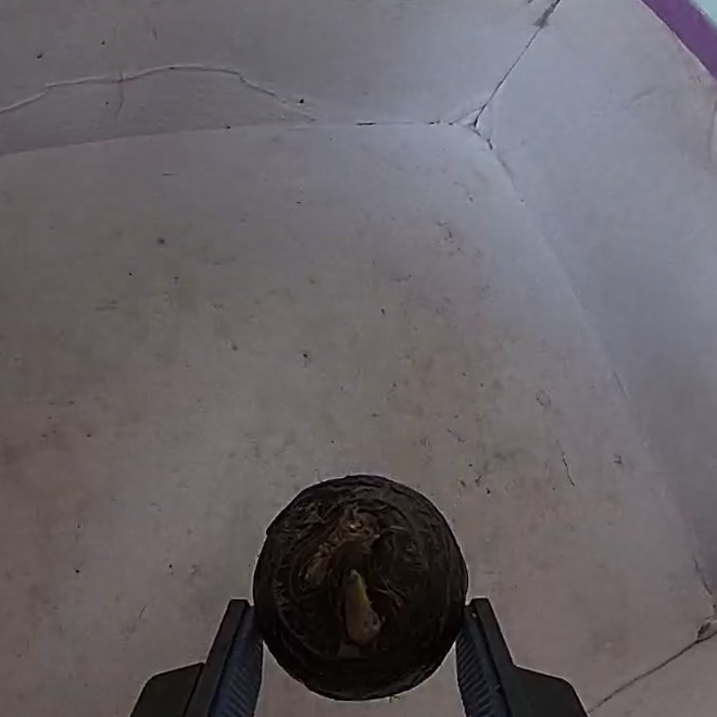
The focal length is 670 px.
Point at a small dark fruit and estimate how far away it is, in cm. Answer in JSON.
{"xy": [362, 571], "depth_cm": 10.8}
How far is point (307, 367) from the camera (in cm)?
20.6
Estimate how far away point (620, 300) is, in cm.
24.2
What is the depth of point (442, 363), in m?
0.22
